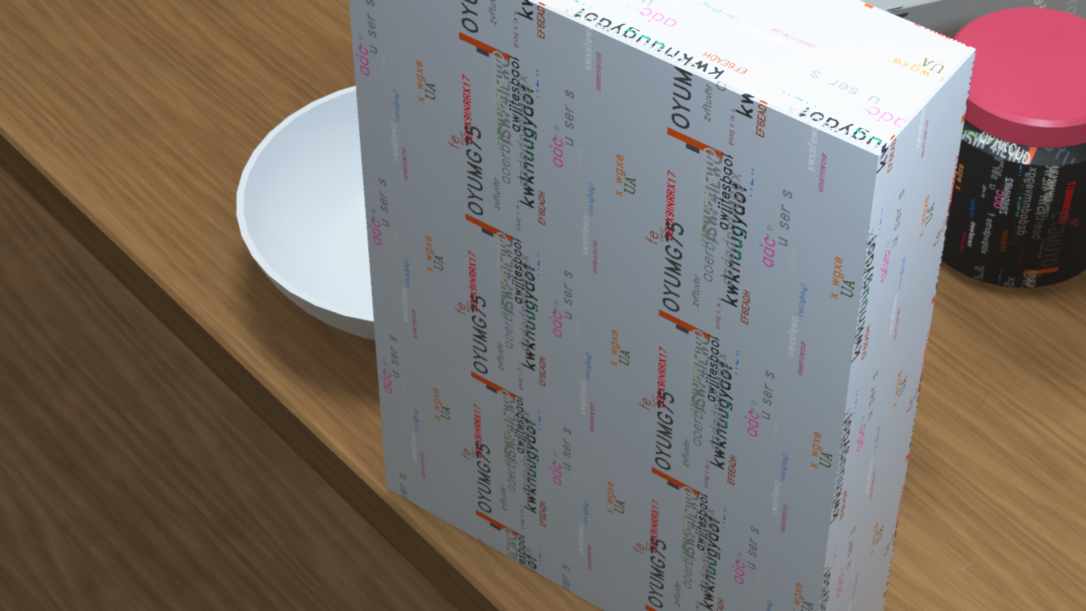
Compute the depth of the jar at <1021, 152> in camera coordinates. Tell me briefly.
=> The jar at <1021, 152> lies at roughly 98 cm from the camera.
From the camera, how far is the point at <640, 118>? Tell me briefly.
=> The range from the camera to the point at <640, 118> is 73 cm.
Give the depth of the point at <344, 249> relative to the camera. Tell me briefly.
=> The z-distance from the camera to the point at <344, 249> is 105 cm.
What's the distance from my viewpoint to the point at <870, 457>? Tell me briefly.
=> Seen from the camera, the point at <870, 457> lies at a depth of 80 cm.
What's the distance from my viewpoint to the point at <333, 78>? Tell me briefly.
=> The camera is separated from the point at <333, 78> by 114 cm.
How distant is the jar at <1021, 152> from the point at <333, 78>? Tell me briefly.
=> distance from the point at <333, 78> to the jar at <1021, 152> is roughly 34 cm
